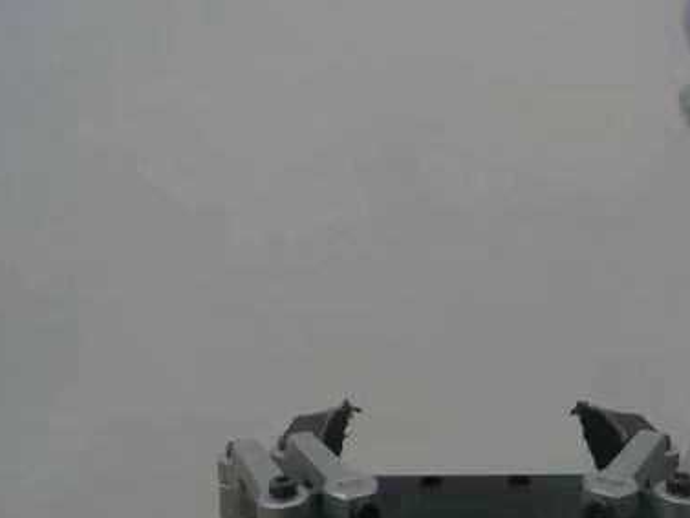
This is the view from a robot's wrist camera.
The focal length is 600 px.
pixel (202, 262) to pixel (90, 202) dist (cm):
14
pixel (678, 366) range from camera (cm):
62
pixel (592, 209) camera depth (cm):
64
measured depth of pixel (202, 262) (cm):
69
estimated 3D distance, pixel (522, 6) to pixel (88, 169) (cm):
51
